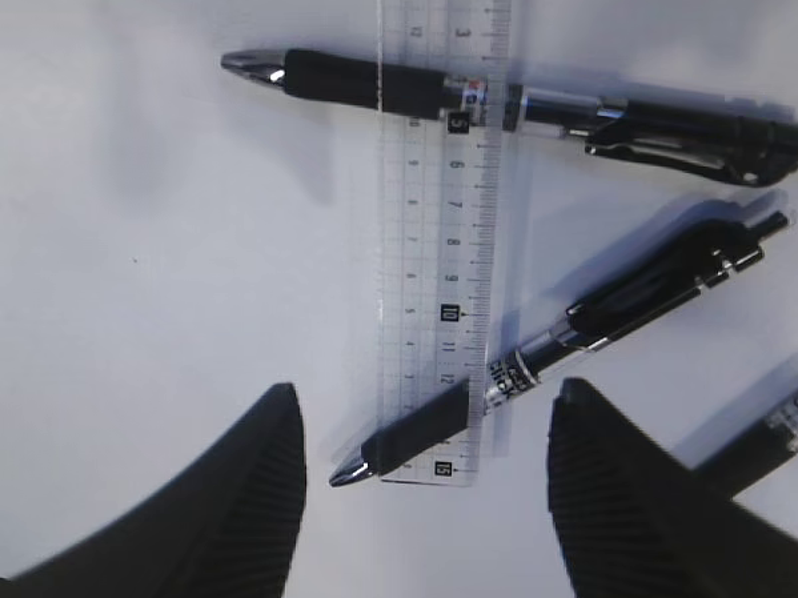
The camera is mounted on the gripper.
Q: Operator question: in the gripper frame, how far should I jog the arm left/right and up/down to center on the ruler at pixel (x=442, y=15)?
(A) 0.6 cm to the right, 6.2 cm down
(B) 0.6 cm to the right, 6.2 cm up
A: B
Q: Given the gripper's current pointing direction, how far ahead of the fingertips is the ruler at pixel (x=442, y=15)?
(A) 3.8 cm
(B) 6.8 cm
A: B
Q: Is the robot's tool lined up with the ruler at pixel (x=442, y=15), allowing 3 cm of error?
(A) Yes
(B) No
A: B
